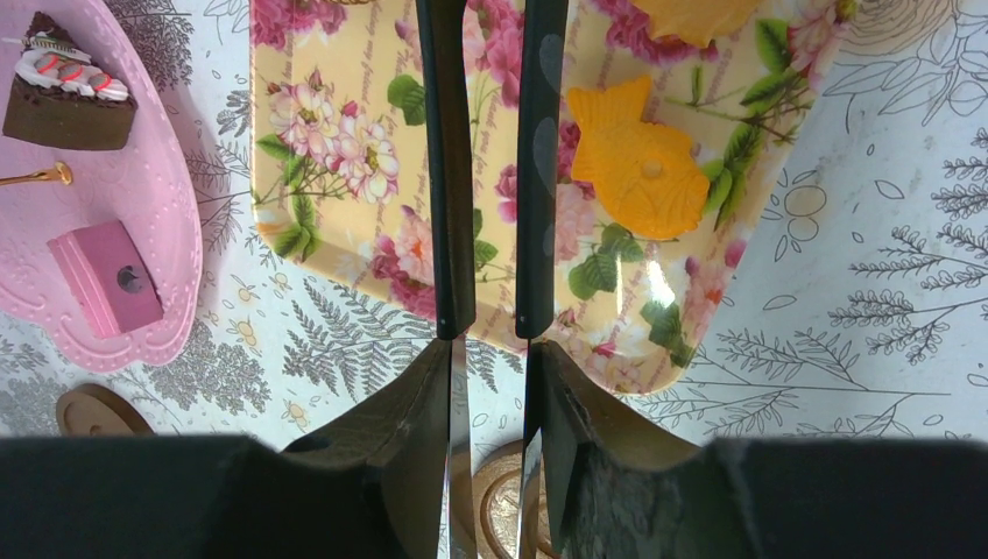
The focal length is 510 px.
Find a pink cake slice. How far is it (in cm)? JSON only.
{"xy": [93, 250], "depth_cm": 28.8}
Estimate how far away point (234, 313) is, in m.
0.303
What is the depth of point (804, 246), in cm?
18.0
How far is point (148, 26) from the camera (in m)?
0.250
